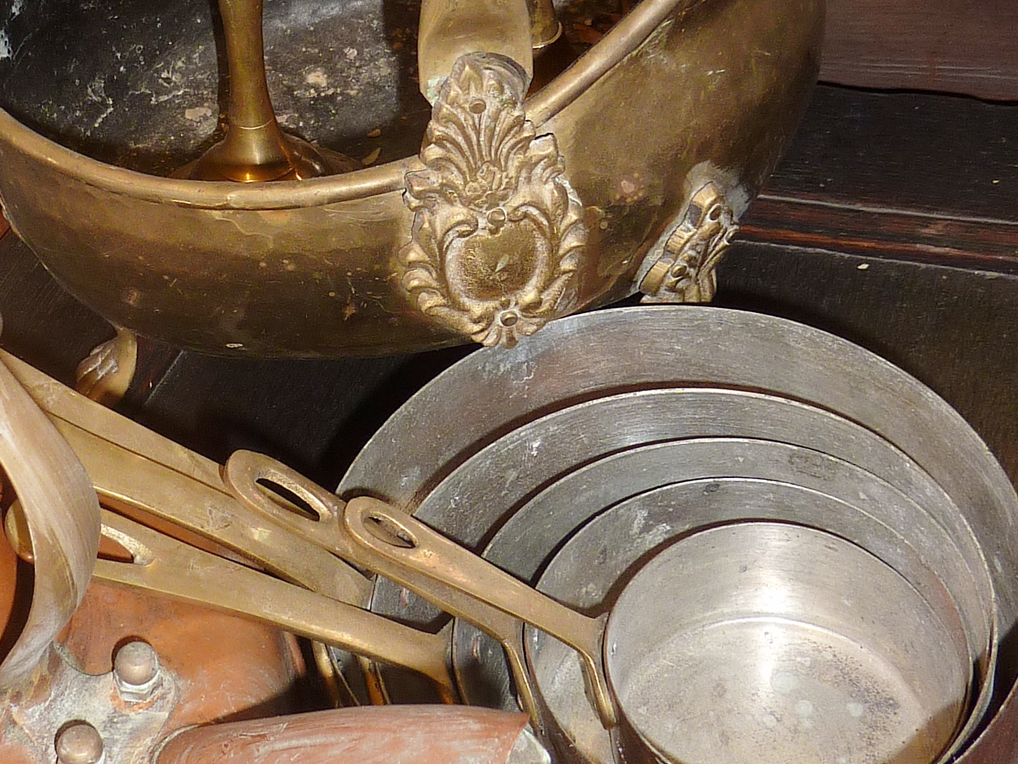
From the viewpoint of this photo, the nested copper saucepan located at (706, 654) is 73.3 cm away.
